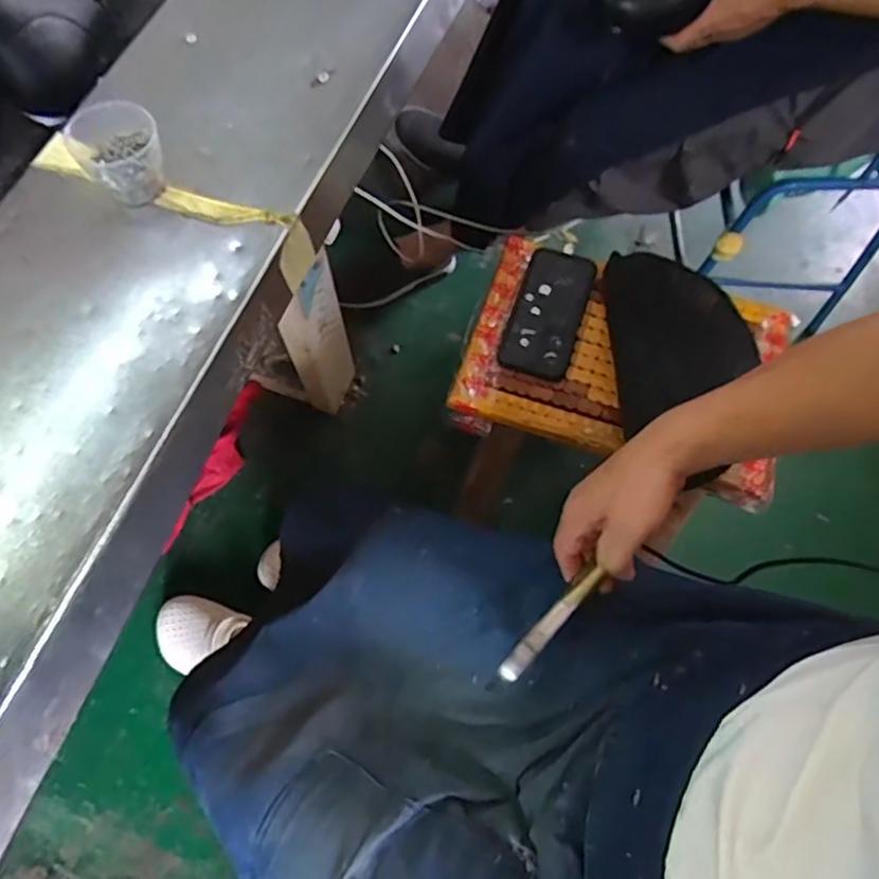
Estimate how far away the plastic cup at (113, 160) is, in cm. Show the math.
Opposite edges: (128, 101), (128, 206)
Real size across the view ≈ 8.3 cm
Size in pixels = 206 − 101 = 105 px
Focal length ≈ 640 px
Distance from the camera = focal length × real size ÷ size in pixels = 640 × 8.3 ÷ 105 = 50.6 cm
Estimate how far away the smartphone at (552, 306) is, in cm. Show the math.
Opposite edges: (566, 253), (528, 375)
Real size across the view ≈ 14.9 cm
Size in pixels = √((566 − 528)² + (375 − 253)²) = 128 px
Distance from the camera = focal length × real size ÷ size in pixels = 640 × 14.9 ÷ 128 = 74.5 cm
